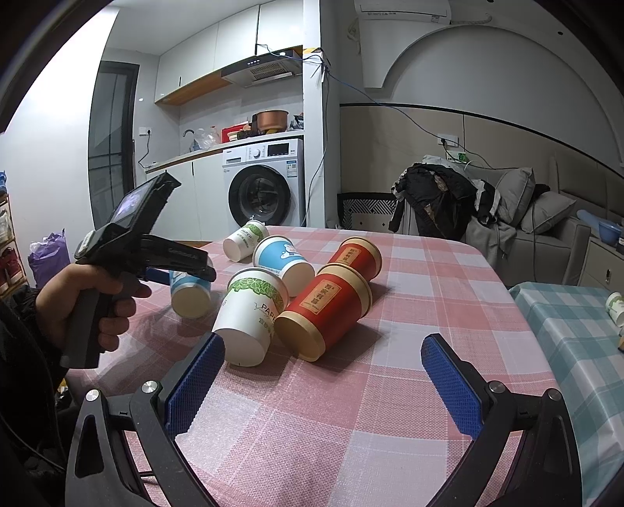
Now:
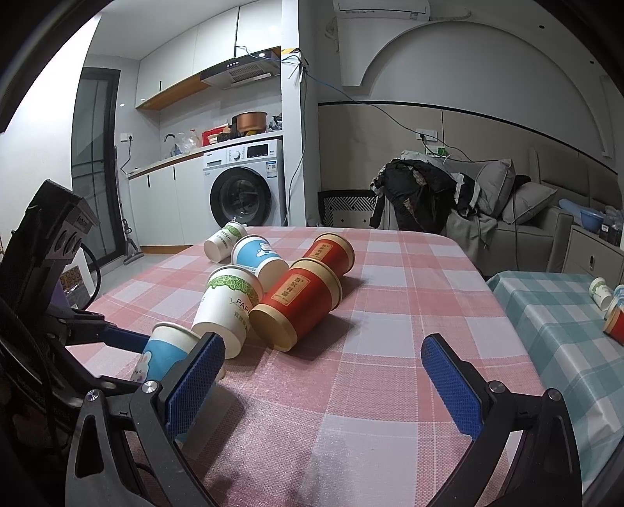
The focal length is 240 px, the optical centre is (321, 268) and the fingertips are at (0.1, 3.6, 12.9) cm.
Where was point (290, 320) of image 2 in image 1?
[319, 329]
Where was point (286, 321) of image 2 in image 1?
[316, 331]
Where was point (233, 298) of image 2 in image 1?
[258, 303]
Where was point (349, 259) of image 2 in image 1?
[377, 265]
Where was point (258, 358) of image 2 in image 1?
[282, 367]
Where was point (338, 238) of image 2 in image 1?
[366, 243]
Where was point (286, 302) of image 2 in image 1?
[316, 310]
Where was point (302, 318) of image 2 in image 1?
[332, 327]
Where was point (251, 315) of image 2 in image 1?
[276, 322]
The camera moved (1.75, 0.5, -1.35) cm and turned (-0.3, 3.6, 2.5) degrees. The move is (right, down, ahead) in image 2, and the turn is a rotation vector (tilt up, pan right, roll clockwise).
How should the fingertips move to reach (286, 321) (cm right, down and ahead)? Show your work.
In image 1: (316, 331)
Lens distortion: small
Corrected for the turn = (316, 331) rotated by (0.3, -3.6, -2.5) degrees = (304, 330)
Disparity in x = 304 - 286 = 18 px
Pixels from centre = 304 - 321 = -17 px
Depth = (focal length · move right - pixels from centre · move ahead) / disparity = (240 · 1.75 - (-17) · (-1.35)) / 18 = (420 - 22.95) / 18 = 397.05 / 18 = 22.1 cm
Right of the camera = (x - centre x) · depth / focal length = (286 - 321) · 22.1 / 240 = -3.2 cm
Down from the camera = (y - centre y) · depth / focal length = (321 - 268) · 22.1 / 240 = 4.9 cm
Offset = (right, down, depth) - fingertips = (-3.2, 4.9, 22.1) - (0.1, 3.6, 12.9) = (-3.3, 1.3, 9.2) cm
Between the fingers? no
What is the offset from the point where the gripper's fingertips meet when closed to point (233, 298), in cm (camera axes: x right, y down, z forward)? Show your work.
In image 1: (258, 303)
Lens distortion: too large to triangulate
Depth by eye ≈ 23.4 cm
Right of the camera ≈ -9.0 cm
Down from the camera ≈ 3.0 cm
Offset = (right, down, depth) - fingertips = (-9.0, 3.0, 23.4) - (0.1, 3.6, 12.9) = (-9.1, -0.6, 10.5) cm
Between the fingers? no
